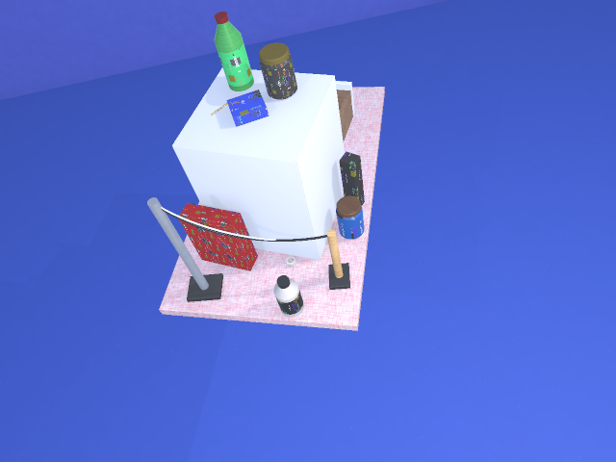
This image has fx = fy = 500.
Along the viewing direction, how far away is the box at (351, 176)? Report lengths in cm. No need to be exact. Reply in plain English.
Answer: The box at (351, 176) is at a depth of 133 cm.
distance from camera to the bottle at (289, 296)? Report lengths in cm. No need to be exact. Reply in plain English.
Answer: The picture puts the bottle at (289, 296) at a depth of 119 cm.
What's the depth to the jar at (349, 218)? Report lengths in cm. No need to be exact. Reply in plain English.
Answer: The jar at (349, 218) appears at a camera distance of 130 cm.
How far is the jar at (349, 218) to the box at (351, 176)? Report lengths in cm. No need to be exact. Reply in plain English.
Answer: The distance of the jar at (349, 218) from the box at (351, 176) is about 11 cm.
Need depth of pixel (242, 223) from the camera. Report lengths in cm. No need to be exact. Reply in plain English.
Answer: From the lens, pixel (242, 223) is about 126 cm away.
